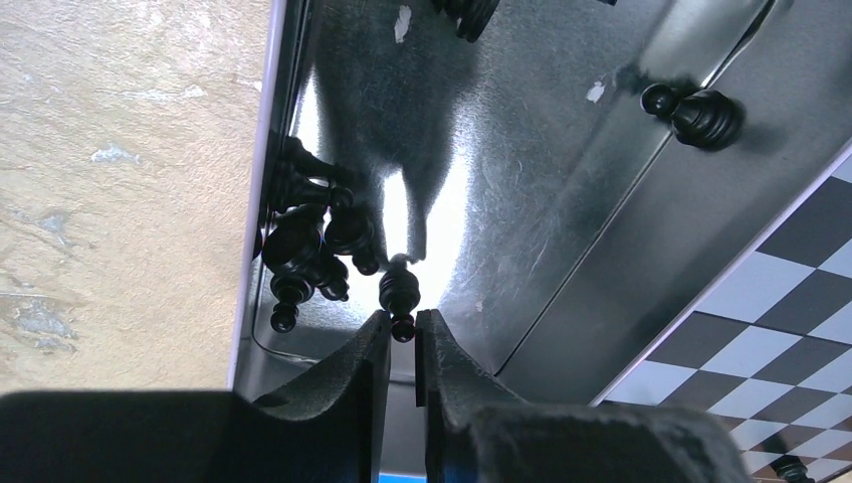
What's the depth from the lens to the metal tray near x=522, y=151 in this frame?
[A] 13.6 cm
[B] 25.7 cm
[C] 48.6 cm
A
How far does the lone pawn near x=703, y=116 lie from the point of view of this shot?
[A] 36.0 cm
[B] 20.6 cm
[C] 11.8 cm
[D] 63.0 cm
C
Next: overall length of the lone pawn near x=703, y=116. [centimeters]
2.5 cm
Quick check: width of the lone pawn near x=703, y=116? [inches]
0.6 in
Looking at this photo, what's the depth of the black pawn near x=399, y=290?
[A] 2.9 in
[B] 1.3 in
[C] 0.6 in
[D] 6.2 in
D
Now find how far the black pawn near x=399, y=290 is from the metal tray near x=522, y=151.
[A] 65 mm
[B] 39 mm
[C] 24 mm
A
